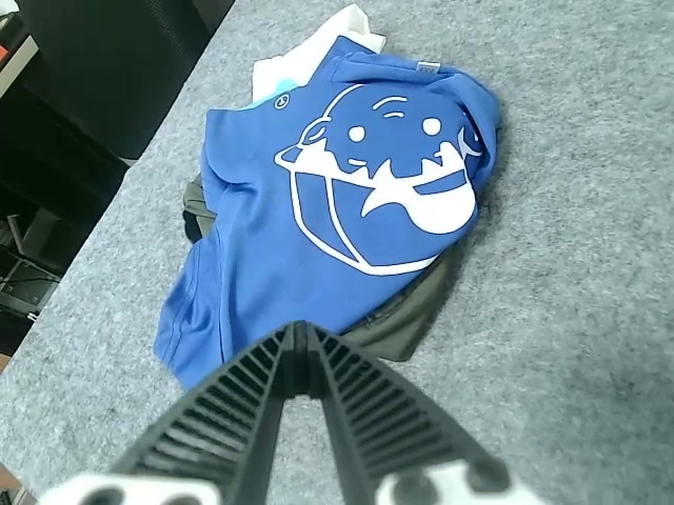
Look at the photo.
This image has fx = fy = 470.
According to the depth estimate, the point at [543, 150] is 286 mm from the camera.
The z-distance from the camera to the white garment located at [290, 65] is 381 mm.
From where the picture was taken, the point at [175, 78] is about 628 mm away.
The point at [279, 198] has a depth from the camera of 272 mm.
